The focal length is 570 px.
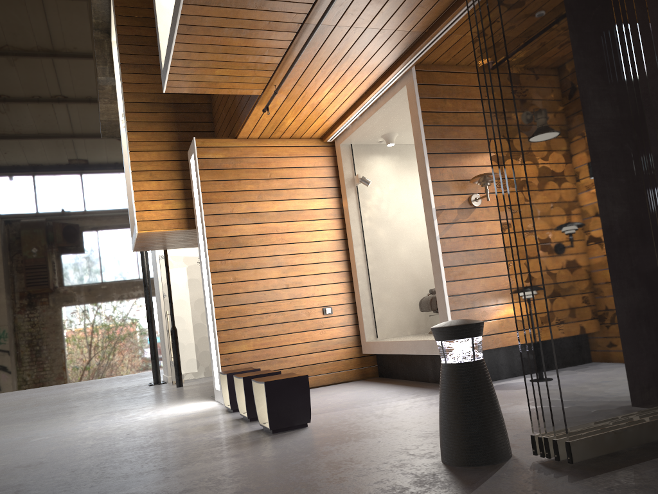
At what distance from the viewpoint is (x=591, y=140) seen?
108 inches

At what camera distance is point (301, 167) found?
7065 mm

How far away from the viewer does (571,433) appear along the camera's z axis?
8.16 feet

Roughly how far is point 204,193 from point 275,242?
1001mm

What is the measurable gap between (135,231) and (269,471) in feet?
17.4

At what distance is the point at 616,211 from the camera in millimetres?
2737

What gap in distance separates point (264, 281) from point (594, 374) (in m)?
4.59

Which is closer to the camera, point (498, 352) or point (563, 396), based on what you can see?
point (563, 396)

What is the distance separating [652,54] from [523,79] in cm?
88

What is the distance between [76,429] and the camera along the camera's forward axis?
582 centimetres

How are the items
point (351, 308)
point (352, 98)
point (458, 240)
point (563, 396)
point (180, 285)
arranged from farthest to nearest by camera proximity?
point (180, 285), point (351, 308), point (352, 98), point (458, 240), point (563, 396)

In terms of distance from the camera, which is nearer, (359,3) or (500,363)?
(359,3)

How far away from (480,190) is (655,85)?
2.53 meters

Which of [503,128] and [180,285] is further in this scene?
[180,285]

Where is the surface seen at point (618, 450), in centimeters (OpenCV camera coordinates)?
(130, 79, 256)

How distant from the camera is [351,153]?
7110 millimetres

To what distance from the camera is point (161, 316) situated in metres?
11.0

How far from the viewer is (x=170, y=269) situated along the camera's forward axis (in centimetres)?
1033

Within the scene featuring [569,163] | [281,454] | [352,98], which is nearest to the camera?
[569,163]

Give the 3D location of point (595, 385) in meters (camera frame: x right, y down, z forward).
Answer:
(1.20, 0.50, 2.56)

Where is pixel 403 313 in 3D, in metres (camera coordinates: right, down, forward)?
(0.93, 0.47, 7.10)

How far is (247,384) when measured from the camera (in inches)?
192

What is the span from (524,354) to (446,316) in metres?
2.45
